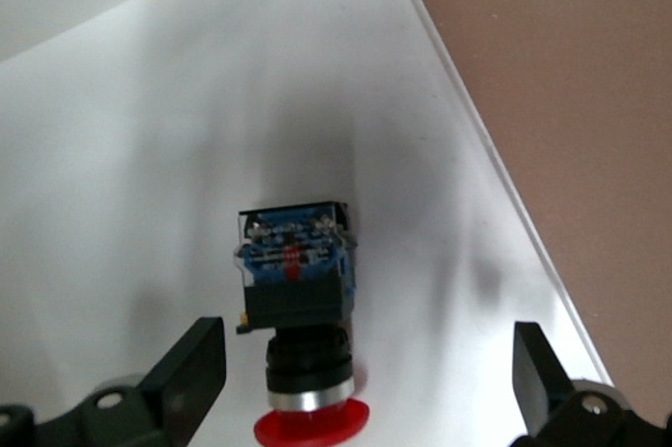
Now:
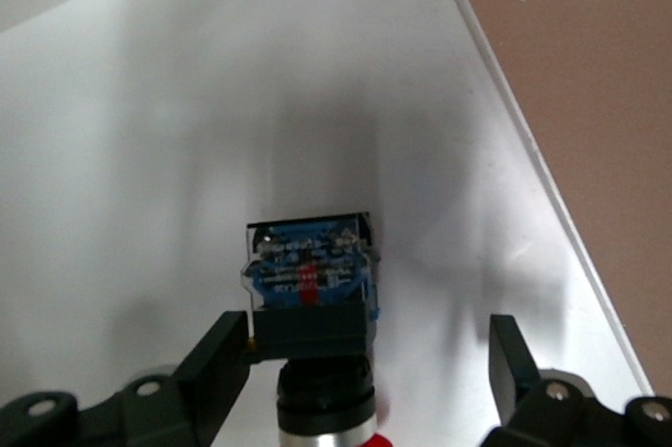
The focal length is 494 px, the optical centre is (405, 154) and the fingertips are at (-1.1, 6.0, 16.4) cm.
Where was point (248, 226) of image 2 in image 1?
[240, 214]
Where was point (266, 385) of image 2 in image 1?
[258, 353]
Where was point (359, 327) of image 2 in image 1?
[336, 298]
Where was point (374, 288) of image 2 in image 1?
[351, 270]
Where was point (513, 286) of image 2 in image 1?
[476, 267]
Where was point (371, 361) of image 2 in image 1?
[349, 332]
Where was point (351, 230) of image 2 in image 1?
[328, 216]
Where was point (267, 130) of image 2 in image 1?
[256, 132]
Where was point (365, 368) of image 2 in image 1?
[342, 338]
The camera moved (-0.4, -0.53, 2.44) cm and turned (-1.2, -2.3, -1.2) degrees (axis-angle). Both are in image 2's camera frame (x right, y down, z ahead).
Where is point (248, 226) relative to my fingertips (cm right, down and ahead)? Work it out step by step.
In image 1: (240, 214)
Lens distortion: small
With the camera's turn undone = (240, 214) rotated by (1.2, 2.3, 1.2) degrees = (261, 200)
Disparity in y = 200 - 226 = -26 px
Pixels from centre = 200 - 154 = 46 px
Depth = (focal length · move down - pixels from centre · move ahead) / disparity = (494 · (-0.53) - 46 · 2.44) / (-26) = (-261.82 - 112.24) / (-26) = -374.06 / (-26) = 14.4 cm
Right of the camera = (x - centre x) · depth / focal length = (248 - 405) · 14.4 / 494 = -4.6 cm
Down from the camera = (y - centre y) · depth / focal length = (226 - 154) · 14.4 / 494 = 2.1 cm
Offset = (right, down, depth) - fingertips = (-4.6, 2.1, 14.4) - (-1.1, 6.0, 16.4) = (-3.5, -3.9, -2.0) cm
Between the fingers? no
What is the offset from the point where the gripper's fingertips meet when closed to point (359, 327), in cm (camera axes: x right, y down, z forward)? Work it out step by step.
In image 1: (336, 298)
Lens distortion: small
With the camera's turn undone = (336, 298) rotated by (1.2, 2.3, 1.2) degrees = (354, 285)
Disparity in y = 285 - 327 = -42 px
Pixels from centre = 285 - 154 = 131 px
Depth = (focal length · move down - pixels from centre · move ahead) / disparity = (494 · (-0.53) - 131 · 2.44) / (-42) = (-261.82 - 319.64) / (-42) = -581.46 / (-42) = 13.8 cm
Right of the camera = (x - centre x) · depth / focal length = (359 - 405) · 13.8 / 494 = -1.3 cm
Down from the camera = (y - centre y) · depth / focal length = (327 - 154) · 13.8 / 494 = 4.8 cm
Offset = (right, down, depth) - fingertips = (-1.3, 4.8, 13.8) - (-1.1, 6.0, 16.4) = (-0.2, -1.2, -2.6) cm
Between the fingers? maybe
